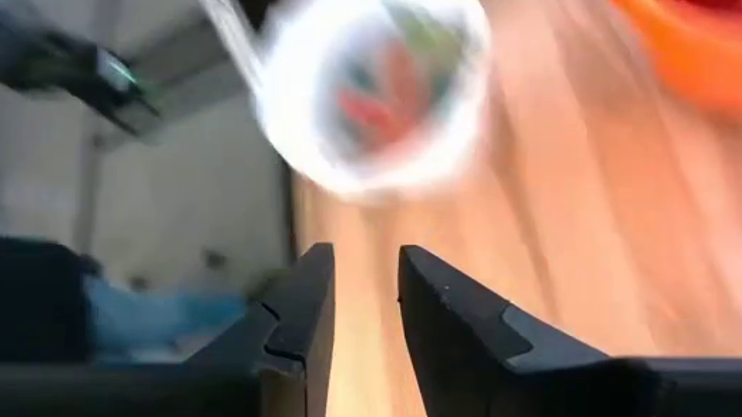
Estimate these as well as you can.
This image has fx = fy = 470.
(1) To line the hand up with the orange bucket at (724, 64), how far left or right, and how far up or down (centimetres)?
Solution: Right 13.7 cm, up 3.9 cm
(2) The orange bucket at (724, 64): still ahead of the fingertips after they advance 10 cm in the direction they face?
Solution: No
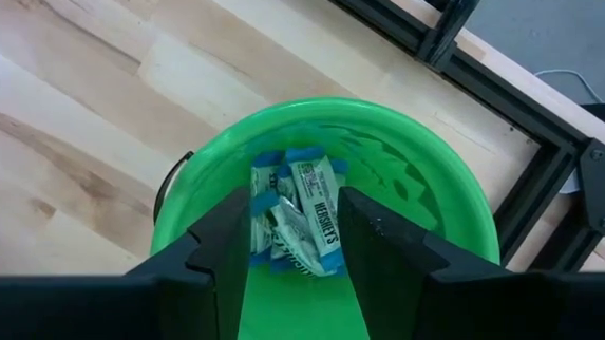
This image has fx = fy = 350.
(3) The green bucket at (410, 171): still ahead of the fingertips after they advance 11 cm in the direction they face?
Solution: No
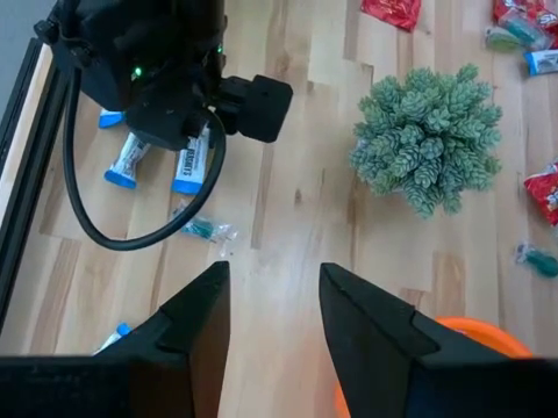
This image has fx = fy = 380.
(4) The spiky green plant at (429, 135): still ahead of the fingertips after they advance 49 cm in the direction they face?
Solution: No
